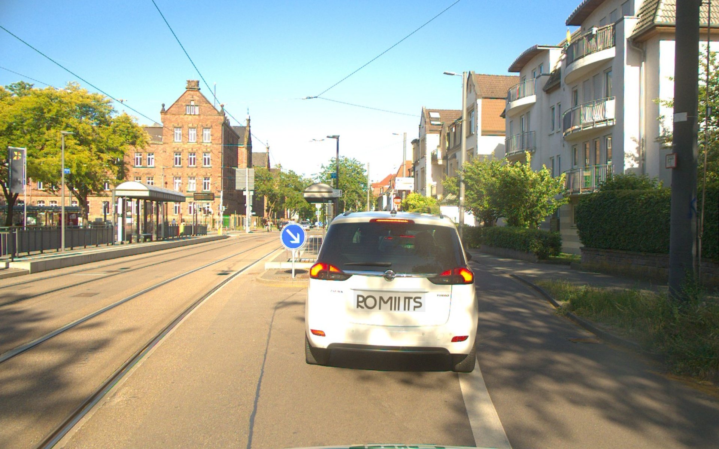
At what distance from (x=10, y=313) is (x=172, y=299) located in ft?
9.17

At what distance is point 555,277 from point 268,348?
11334 mm

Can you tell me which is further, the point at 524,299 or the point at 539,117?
the point at 539,117

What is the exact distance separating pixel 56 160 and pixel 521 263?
138 ft

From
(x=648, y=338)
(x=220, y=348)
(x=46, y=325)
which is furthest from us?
(x=46, y=325)

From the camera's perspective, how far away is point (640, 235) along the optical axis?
15.8 meters

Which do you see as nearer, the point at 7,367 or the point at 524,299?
the point at 7,367

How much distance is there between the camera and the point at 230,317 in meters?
9.73

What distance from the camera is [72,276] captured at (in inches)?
653

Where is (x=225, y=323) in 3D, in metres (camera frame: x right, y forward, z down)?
(-2.09, 9.04, 1.47)

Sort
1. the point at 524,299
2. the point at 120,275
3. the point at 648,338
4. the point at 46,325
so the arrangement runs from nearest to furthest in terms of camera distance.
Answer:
1. the point at 648,338
2. the point at 46,325
3. the point at 524,299
4. the point at 120,275

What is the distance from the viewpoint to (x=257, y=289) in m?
13.5

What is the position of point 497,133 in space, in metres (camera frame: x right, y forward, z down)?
(10.88, 49.88, -6.92)

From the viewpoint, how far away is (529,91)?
3886 centimetres

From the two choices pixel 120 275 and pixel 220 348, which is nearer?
pixel 220 348

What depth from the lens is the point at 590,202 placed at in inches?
734

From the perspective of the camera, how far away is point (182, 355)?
22.8 ft

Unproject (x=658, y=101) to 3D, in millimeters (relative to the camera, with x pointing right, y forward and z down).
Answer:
(10233, 21077, -3979)

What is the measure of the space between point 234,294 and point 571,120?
2077 cm

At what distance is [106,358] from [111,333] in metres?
1.61

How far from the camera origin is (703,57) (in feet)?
28.5

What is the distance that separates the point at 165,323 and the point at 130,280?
6958 mm

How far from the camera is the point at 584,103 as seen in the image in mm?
28991
